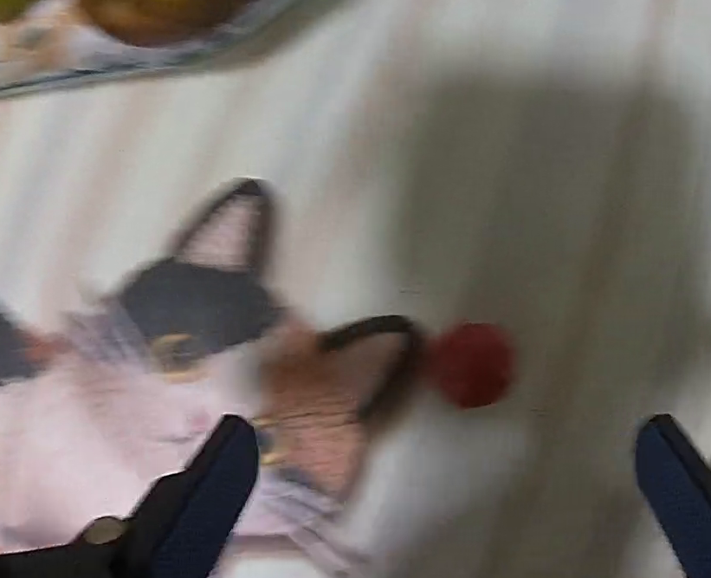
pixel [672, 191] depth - 6.9 inches
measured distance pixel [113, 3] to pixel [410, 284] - 5.1 inches
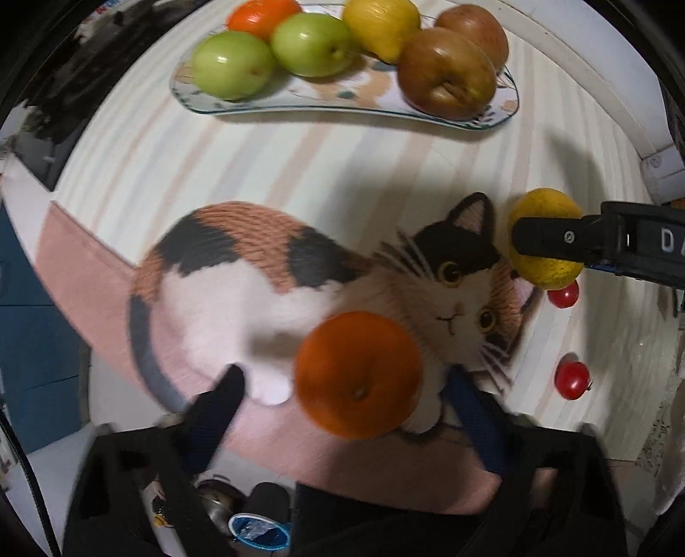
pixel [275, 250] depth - 5.8 inches
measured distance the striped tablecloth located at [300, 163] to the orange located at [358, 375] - 5.0 inches
